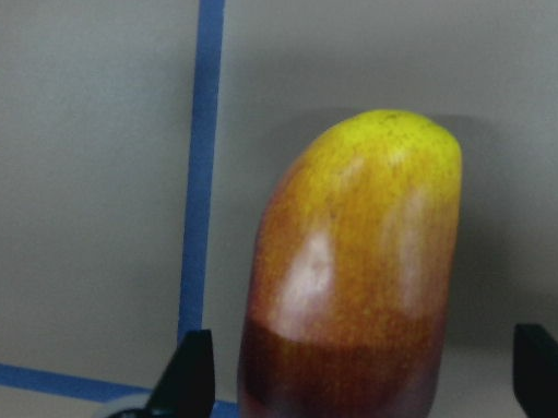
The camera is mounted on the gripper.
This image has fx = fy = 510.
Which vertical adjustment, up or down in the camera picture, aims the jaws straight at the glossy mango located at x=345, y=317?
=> up
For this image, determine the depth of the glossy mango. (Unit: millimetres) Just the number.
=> 135
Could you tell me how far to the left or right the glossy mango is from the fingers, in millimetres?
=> left by 6
